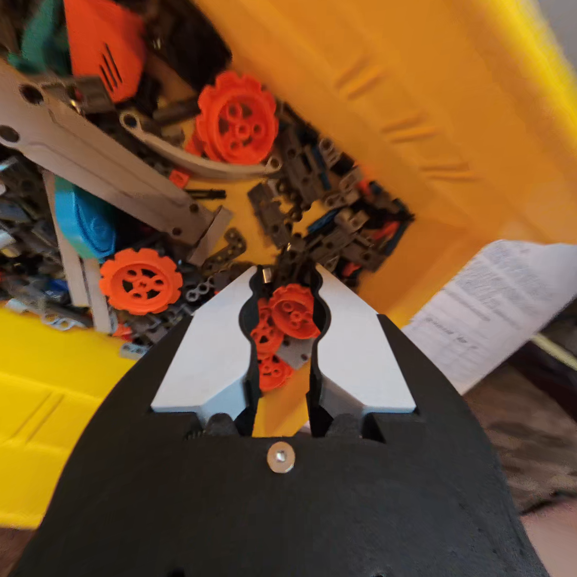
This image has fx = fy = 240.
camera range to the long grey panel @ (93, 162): 93 millimeters.
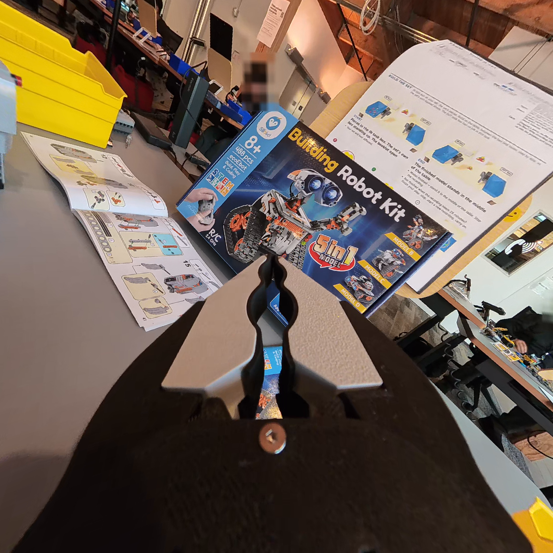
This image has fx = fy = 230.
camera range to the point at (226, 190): 352 millimeters.
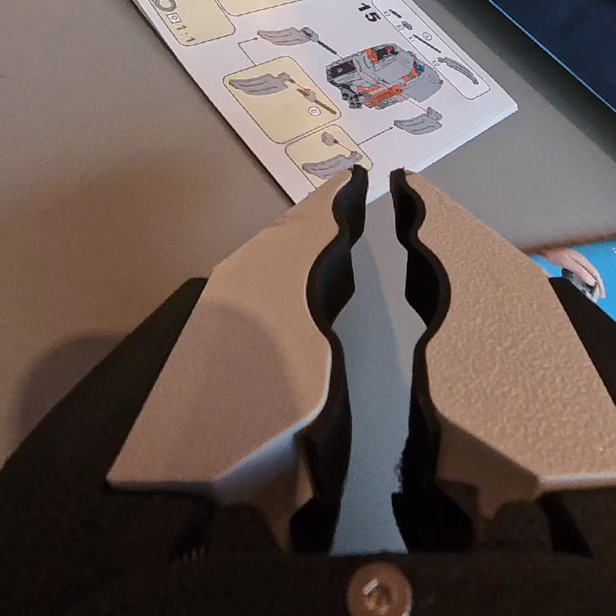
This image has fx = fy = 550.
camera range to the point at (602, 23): 205 millimeters.
